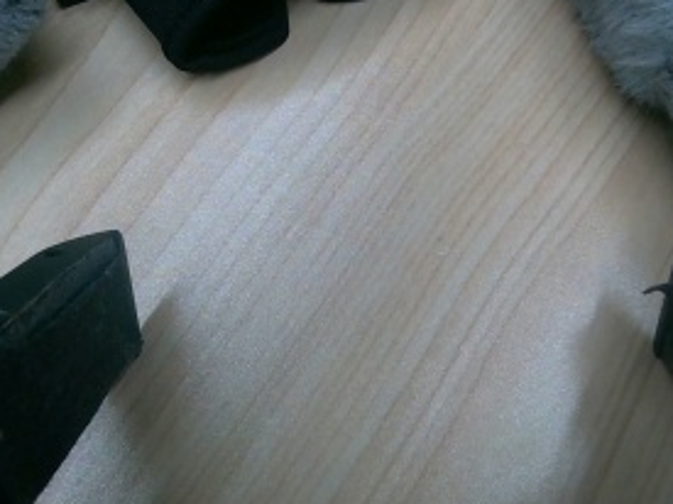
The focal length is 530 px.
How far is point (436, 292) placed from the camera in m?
0.10

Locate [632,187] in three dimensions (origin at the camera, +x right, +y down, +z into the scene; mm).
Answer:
(60, -13, 105)

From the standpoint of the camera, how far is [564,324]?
0.311 ft

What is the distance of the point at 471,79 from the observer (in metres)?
0.12

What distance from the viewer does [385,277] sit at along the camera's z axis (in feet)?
0.33

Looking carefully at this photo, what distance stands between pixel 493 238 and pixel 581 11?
0.06 meters

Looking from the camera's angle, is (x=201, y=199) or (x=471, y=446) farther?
(x=201, y=199)

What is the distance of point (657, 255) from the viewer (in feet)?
0.33

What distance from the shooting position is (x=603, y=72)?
11.7 cm

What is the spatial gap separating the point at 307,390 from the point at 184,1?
80 mm

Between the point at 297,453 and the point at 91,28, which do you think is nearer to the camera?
the point at 297,453

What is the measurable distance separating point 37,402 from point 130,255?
4.5cm

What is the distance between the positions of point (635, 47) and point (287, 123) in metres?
0.07

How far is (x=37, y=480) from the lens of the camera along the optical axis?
6.1 centimetres

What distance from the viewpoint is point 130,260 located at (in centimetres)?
10.3

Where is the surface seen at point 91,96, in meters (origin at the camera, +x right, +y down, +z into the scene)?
(-0.053, -0.034, 0.119)

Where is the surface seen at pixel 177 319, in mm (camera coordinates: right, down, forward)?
(-29, 12, 98)

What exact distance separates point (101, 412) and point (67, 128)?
0.06 meters

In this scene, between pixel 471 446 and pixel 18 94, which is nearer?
pixel 471 446

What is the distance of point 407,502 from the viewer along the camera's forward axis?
0.277ft

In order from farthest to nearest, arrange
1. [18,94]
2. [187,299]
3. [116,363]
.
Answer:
[18,94], [187,299], [116,363]

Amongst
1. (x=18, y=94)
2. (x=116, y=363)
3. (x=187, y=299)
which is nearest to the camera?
(x=116, y=363)

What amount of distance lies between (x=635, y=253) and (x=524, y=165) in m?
0.03
